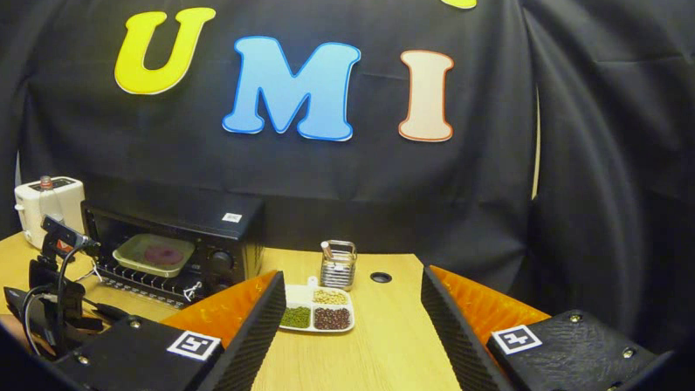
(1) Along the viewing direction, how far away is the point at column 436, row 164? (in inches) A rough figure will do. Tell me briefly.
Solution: 33 inches, roughly.
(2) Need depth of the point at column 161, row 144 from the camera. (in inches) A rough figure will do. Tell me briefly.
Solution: Roughly 27 inches.
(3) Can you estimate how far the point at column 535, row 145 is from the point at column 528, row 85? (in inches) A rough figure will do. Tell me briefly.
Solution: 9 inches or so.
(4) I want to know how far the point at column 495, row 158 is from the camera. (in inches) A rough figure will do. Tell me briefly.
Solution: Estimated at 31 inches.
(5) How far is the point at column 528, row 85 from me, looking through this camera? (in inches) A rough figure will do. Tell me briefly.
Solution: Somewhere near 27 inches.
